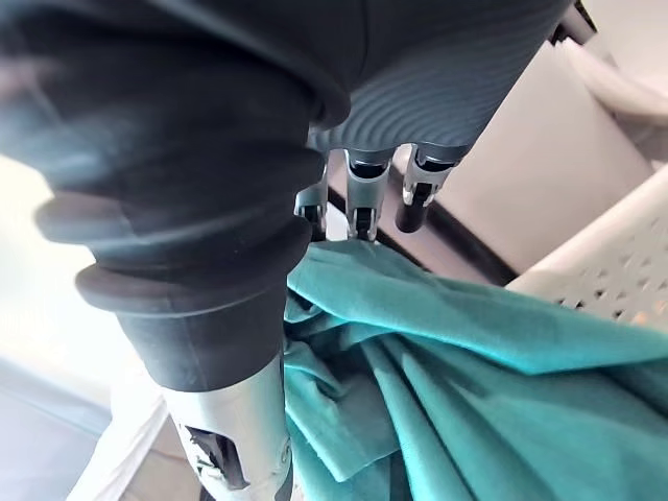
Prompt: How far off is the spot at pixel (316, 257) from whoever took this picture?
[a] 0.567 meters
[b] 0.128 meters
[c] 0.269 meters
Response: [b]

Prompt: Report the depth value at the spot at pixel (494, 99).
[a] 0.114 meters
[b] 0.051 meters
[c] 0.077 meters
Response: [c]

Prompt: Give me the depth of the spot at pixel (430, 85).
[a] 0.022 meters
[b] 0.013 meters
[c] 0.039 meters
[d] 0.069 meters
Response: [d]

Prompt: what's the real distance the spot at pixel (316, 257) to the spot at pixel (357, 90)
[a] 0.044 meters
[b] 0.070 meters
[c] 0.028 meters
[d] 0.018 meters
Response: [b]

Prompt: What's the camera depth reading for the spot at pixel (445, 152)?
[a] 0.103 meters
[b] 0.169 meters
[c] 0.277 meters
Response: [a]

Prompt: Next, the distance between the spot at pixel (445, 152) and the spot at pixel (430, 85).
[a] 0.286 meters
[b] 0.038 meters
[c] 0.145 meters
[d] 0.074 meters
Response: [b]

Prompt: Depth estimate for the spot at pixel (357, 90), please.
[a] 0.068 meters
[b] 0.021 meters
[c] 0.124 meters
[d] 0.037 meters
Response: [a]

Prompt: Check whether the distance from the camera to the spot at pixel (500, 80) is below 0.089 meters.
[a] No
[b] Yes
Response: [b]

